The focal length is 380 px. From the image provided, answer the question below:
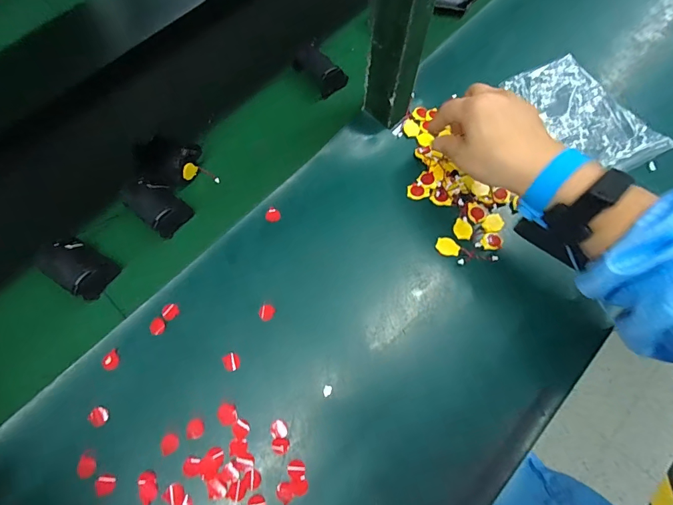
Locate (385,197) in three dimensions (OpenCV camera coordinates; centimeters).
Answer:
(5.6, -6.5, 45.2)

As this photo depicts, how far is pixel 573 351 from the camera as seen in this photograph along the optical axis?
0.383m

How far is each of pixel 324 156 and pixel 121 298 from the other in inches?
11.36

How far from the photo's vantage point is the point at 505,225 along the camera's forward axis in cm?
43.7

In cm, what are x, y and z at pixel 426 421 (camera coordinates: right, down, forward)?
(8.1, 15.6, 36.0)

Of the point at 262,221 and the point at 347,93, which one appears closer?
the point at 262,221

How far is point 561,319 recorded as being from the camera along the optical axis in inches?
15.54

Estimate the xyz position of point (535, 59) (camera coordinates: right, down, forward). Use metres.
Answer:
(0.277, -0.272, 0.559)

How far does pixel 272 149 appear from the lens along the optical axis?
495 mm

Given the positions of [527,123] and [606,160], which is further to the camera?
[606,160]

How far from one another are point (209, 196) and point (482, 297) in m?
0.334

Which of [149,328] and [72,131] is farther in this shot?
[72,131]

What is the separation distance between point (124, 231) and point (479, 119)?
15.93 inches

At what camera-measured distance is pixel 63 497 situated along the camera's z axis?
12.36 inches

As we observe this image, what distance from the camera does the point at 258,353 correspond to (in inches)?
14.85

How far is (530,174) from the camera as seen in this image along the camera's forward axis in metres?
0.328

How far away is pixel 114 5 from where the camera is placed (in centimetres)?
83.3

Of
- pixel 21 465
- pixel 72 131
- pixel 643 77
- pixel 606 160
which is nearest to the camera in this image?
pixel 21 465

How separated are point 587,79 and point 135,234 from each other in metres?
0.618

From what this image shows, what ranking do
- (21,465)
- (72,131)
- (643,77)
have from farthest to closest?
(72,131) > (643,77) > (21,465)

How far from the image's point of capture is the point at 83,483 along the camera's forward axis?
320 millimetres

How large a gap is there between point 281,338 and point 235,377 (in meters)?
0.059

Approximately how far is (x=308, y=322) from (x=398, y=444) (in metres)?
0.139
